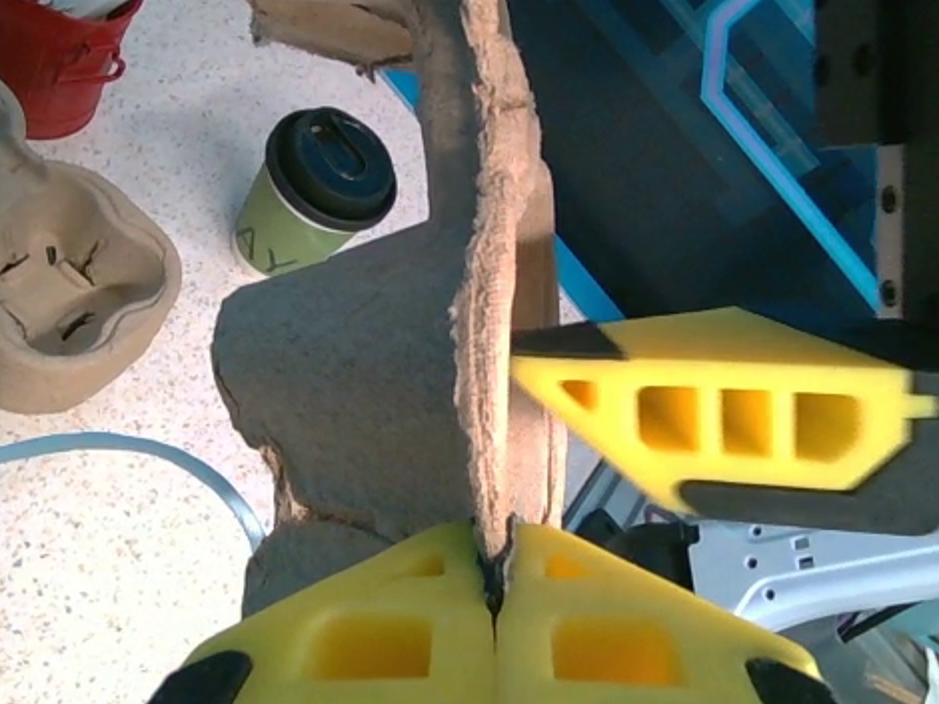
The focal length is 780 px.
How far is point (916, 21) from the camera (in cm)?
13.8
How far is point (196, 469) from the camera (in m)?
0.46
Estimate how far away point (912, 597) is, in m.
0.38
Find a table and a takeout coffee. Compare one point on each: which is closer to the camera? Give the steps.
Table: at (86, 565), depth ≈ 40.9 cm
Takeout coffee: at (316, 197), depth ≈ 47.4 cm
Depths: 40.9 < 47.4
Closer: table
